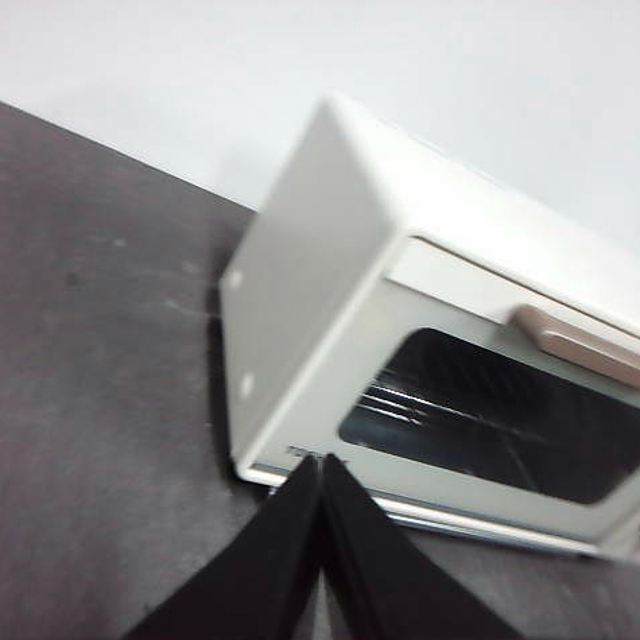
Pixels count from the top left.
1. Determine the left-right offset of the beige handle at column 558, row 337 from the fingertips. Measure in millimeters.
Roughly 111 millimeters right.
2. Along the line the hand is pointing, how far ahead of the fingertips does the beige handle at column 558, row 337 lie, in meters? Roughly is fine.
Roughly 0.17 meters ahead of the tips.
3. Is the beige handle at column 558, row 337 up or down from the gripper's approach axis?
Move the gripper down.
